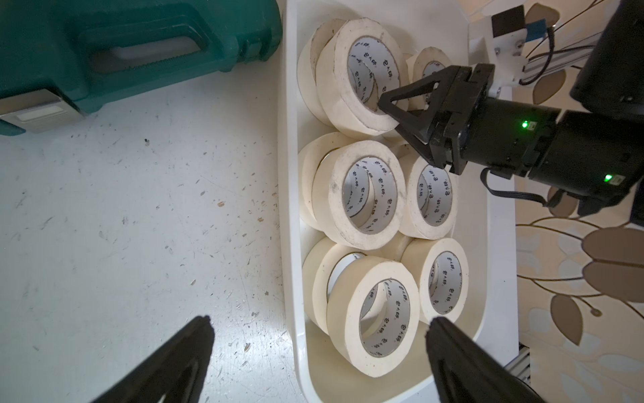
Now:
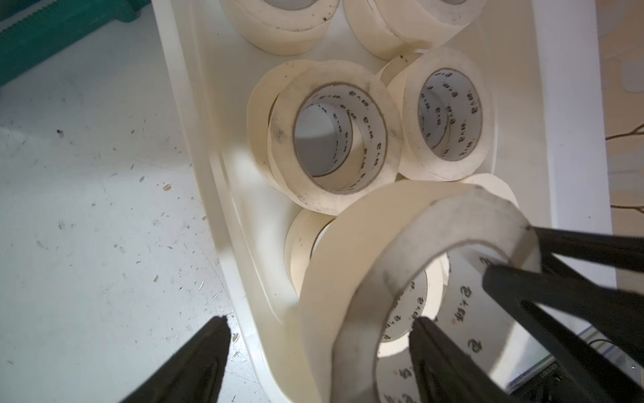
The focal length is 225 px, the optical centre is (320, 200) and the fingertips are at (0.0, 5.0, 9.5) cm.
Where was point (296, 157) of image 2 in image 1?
[342, 203]
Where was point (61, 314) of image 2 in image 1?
[101, 304]
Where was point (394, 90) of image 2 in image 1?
[402, 166]
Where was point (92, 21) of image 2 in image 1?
[208, 70]
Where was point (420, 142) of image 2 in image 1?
[416, 209]
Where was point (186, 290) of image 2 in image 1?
[216, 297]
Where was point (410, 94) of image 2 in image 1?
[413, 173]
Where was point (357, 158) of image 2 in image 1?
[369, 206]
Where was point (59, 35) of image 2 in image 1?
[184, 76]
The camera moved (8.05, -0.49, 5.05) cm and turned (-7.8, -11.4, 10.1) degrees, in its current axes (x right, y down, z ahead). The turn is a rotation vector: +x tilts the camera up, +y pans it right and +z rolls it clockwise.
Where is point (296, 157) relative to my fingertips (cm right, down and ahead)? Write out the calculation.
Same point in image 1: (342, 203)
Lens distortion: small
Without the rotation = (342, 203) rotated by (7.8, 11.4, -10.1) degrees = (386, 164)
Shift in x = 386 - 296 = 90 px
Pixels from centre = 386 - 320 = 66 px
Depth = (focal length * move right - pixels from centre * move ahead) / shift = (225 * 8.05 - 66 * 5.05) / 90 = (1811.25 - 333.3) / 90 = 1477.95 / 90 = 16.4 cm
Right of the camera = (x - centre x) * depth / focal length = (296 - 320) * 16.4 / 225 = -1.7 cm
Down from the camera = (y - centre y) * depth / focal length = (157 - 200) * 16.4 / 225 = -3.1 cm
From the fingertips = (right, down, depth) - fingertips = (-1.7, -3.1, 16.4) - (0.0, 5.0, 9.5) = (-1.7, -8.1, 6.9) cm
If I closed now, would that point be between the fingertips? no
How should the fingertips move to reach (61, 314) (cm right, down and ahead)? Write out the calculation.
Same point in image 1: (101, 304)
Lens distortion: small
Without the rotation = (101, 304) rotated by (7.8, 11.4, -10.1) degrees = (197, 283)
Shift in x = 197 - 61 = 136 px
Pixels from centre = 197 - 320 = -123 px
Depth = (focal length * move right - pixels from centre * move ahead) / shift = (225 * 8.05 - (-123) * 5.05) / 136 = (1811.25 - (-621.15)) / 136 = 2432.4 / 136 = 17.9 cm
Right of the camera ≈ -20.7 cm
Down from the camera ≈ 8.5 cm
From the fingertips = (right, down, depth) - fingertips = (-20.7, 8.5, 17.9) - (0.0, 5.0, 9.5) = (-20.7, 3.5, 8.4) cm
If I closed now, would that point be between the fingertips? no
